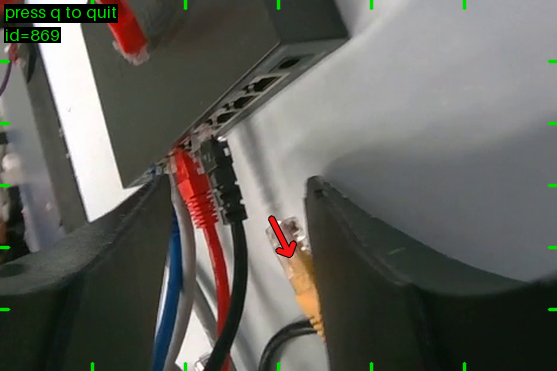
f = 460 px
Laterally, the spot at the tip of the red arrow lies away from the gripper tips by 1.6 centimetres right.
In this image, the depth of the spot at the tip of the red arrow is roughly 14.2 centimetres.
